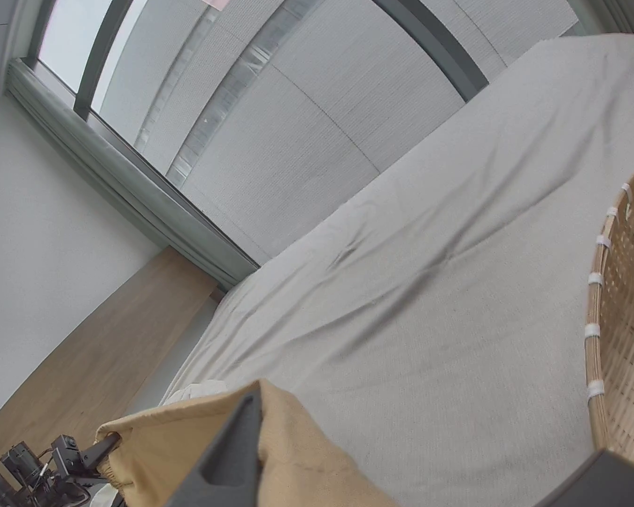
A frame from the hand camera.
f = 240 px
> How far back from the lens is the surface at (294, 92)?
93.3 cm
> what is distance of the surface at (251, 272) to the camera
132.9 cm
> Check if the surface at (286, 380) is closer to camera than the surface at (324, 90). Return a boolean.
true
> What's the distance to the surface at (401, 172) from the camera position?
75.3 cm
> From this vantage point, how far off is the surface at (97, 121)?
104.3 cm
> the camera and the surface at (143, 117) less than 60 cm apart? Return a boolean.
false
